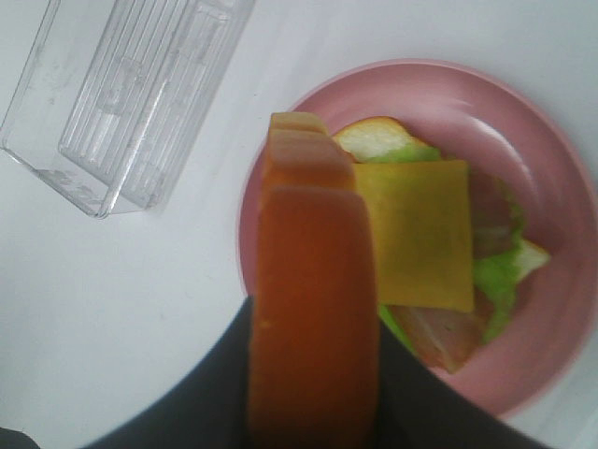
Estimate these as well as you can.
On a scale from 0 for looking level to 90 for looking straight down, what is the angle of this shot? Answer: 67 degrees
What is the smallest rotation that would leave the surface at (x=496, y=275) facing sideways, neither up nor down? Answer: 84 degrees
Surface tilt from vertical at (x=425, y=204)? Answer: 86 degrees
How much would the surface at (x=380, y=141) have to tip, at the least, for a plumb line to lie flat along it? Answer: 82 degrees
